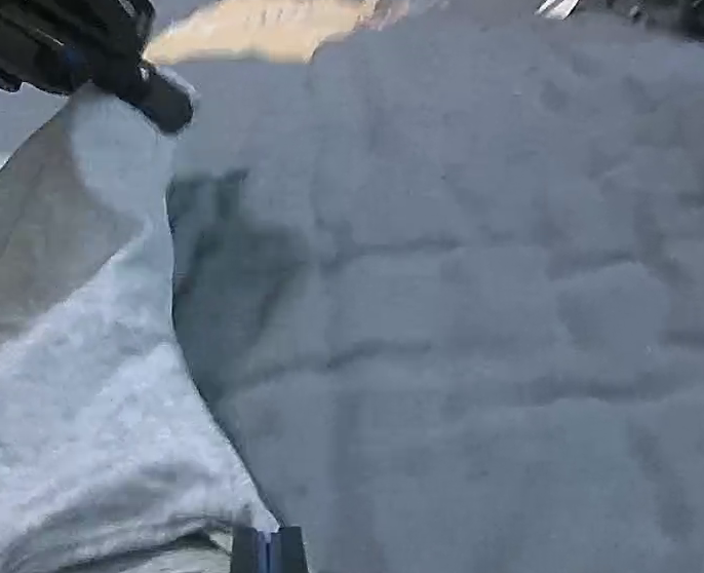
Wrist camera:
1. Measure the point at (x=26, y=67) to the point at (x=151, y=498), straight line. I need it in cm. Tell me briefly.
The point at (x=26, y=67) and the point at (x=151, y=498) sit about 17.1 centimetres from each other.
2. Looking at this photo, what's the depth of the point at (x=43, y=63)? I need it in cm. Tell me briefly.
The point at (x=43, y=63) has a depth from the camera of 24.6 centimetres.
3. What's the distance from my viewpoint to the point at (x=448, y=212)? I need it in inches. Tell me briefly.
The point at (x=448, y=212) appears at a camera distance of 11.8 inches.
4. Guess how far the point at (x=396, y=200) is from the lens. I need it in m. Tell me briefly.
The z-distance from the camera to the point at (x=396, y=200) is 0.316 metres.
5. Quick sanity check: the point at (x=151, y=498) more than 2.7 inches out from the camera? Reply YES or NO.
YES.
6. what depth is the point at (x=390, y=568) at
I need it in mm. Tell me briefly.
The z-distance from the camera to the point at (x=390, y=568) is 167 millimetres.
